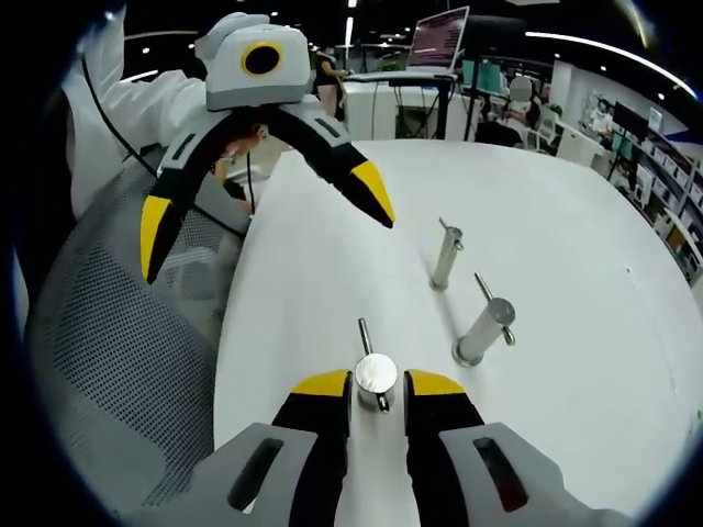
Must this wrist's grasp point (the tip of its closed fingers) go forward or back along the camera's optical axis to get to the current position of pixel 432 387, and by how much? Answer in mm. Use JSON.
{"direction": "back", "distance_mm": 41}

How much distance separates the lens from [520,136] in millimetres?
1608

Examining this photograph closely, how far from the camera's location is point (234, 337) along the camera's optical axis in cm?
17.8

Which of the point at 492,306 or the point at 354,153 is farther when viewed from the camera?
the point at 354,153

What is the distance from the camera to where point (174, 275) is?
0.572 feet

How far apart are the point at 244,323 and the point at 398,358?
0.450 feet

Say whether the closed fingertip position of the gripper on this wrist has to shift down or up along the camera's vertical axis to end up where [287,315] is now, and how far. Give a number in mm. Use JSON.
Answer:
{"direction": "up", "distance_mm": 21}

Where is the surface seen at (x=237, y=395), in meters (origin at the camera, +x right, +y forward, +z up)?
(-0.100, 0.143, -0.099)

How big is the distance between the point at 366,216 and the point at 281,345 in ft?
0.594

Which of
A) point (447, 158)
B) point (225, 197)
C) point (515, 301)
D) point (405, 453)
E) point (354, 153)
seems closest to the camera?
point (405, 453)

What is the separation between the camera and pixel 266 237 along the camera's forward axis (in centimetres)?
26.6

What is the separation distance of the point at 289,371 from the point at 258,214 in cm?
23.1

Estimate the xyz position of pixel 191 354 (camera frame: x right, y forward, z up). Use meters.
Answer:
(-0.164, 0.164, -0.080)

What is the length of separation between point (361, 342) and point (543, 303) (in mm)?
187

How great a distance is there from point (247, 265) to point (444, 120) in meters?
0.813

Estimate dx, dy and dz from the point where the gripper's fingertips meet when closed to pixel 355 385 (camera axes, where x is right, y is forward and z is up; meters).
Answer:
(-0.011, 0.026, -0.021)

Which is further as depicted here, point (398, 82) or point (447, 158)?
point (398, 82)

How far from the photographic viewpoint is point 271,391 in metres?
0.148

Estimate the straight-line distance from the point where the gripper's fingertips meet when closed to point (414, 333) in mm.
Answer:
65

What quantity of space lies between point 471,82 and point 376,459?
2076mm

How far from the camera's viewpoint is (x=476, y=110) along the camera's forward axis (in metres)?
1.530

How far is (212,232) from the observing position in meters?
0.235

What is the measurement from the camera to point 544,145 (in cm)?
224.6

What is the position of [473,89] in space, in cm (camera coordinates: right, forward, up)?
(83.6, 125.5, 138.8)

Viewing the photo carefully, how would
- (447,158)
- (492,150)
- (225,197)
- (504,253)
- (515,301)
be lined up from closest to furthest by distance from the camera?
1. (515,301)
2. (504,253)
3. (225,197)
4. (447,158)
5. (492,150)

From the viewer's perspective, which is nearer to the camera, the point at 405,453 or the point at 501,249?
the point at 405,453

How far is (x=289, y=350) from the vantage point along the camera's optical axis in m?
0.171
